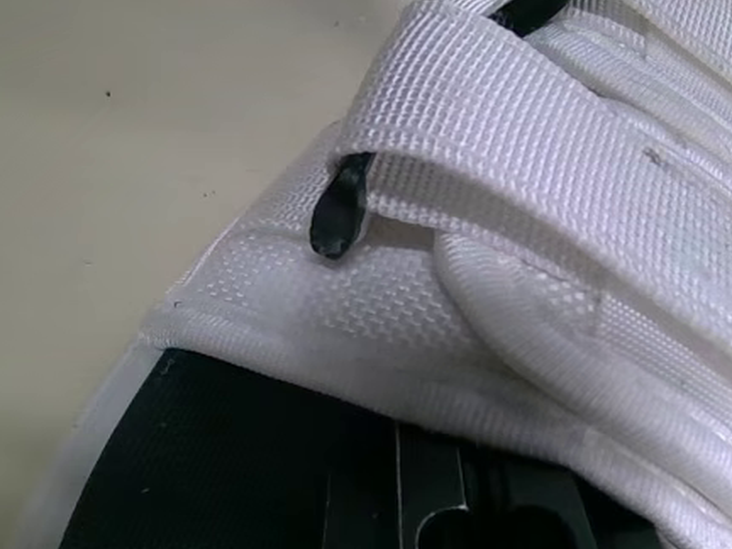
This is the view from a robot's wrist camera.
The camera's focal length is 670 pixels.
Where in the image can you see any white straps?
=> (615, 180)
